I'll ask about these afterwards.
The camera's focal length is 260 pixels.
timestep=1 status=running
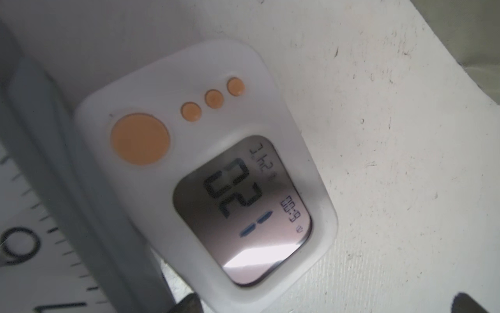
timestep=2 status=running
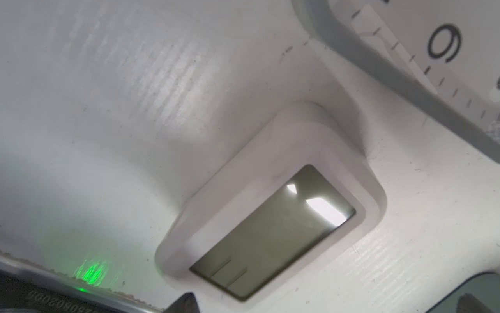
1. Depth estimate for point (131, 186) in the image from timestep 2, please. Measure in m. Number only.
0.131
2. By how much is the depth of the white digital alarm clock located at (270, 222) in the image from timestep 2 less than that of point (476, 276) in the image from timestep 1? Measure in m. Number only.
0.197
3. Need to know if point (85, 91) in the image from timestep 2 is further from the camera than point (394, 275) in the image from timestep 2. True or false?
false
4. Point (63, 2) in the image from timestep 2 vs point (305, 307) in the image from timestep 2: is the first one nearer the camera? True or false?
true
